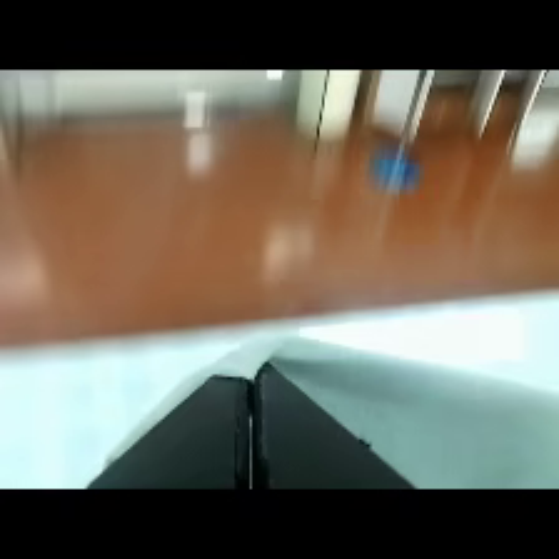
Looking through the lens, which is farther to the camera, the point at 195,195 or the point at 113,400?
the point at 195,195

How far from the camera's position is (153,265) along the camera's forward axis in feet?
3.123

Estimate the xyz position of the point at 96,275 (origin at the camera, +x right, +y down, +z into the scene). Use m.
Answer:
(-0.253, -0.021, 0.924)

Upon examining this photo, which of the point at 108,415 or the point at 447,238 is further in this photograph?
the point at 447,238

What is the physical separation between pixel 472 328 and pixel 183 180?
57.0 centimetres

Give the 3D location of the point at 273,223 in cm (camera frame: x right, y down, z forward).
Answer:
(2.2, -11.5, 105.1)

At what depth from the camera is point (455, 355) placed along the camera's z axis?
883mm

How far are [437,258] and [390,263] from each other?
0.088 meters

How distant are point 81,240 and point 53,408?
321mm

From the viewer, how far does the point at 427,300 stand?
0.954m

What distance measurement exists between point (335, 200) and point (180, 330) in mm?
417

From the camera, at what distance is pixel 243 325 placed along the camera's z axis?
885mm

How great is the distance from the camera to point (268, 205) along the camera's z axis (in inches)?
42.61

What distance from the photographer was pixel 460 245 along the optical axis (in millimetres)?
1051

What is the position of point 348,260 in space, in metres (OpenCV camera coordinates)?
(0.146, -0.047, 1.000)

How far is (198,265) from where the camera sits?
0.961 metres

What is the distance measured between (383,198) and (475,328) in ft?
1.066

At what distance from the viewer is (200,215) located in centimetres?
104.7

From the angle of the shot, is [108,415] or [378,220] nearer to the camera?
[108,415]

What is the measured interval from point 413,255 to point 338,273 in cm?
14.4

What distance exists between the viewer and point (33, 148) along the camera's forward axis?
114.2 cm
